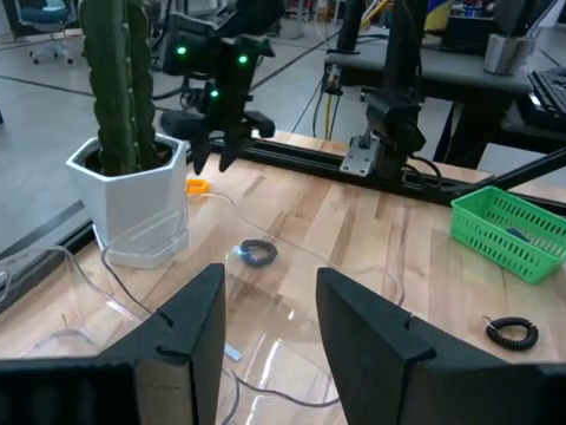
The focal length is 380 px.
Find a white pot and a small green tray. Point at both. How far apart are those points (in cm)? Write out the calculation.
White pot: at (135, 202), depth ≈ 43.9 cm
Small green tray: at (491, 230), depth ≈ 52.3 cm
Gap in the image plane ≈ 46.8 cm
Depth gap = 52.3 − 43.9 = 8.4 cm
Total distance = √(gap in the image plane² + depth gap²) = √(46.8² + 8.4²) = 47.5 cm
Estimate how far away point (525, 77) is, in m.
0.848
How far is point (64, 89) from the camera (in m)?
3.827
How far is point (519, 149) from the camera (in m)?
0.909
